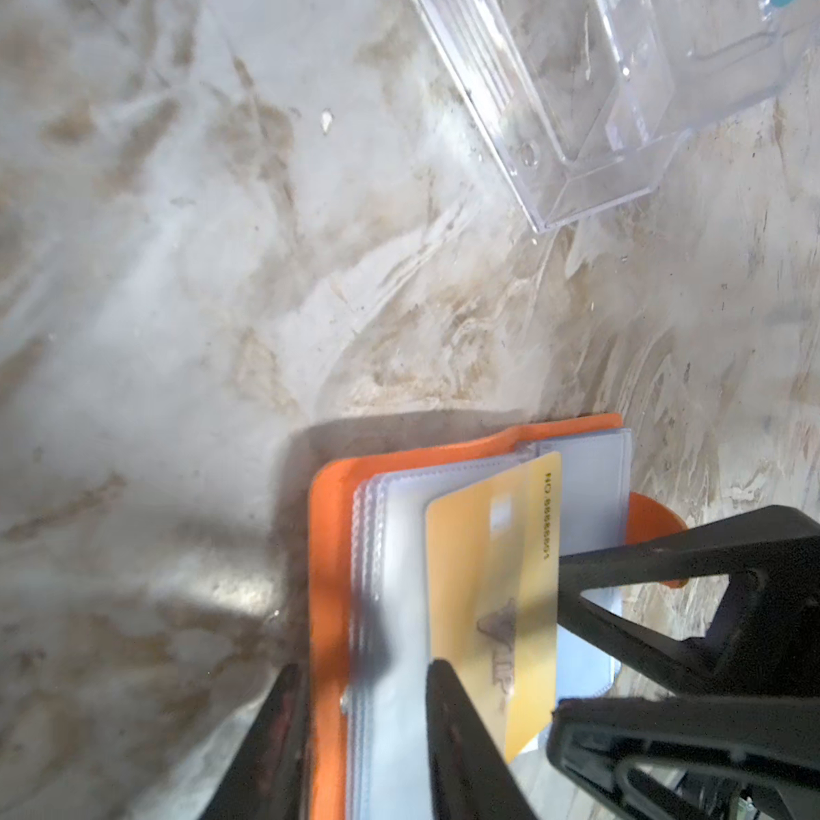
Tell me: does a rightward step of the gripper take it toward the gold card at pixel (493, 568)?
Answer: yes
in this photo, which way does the gold card at pixel (493, 568) have to slide to end up at the orange card holder at pixel (329, 568): right or left?
Answer: left
Which vertical direction in image space increases the gripper's clearance from the orange card holder at pixel (329, 568)?
Answer: down
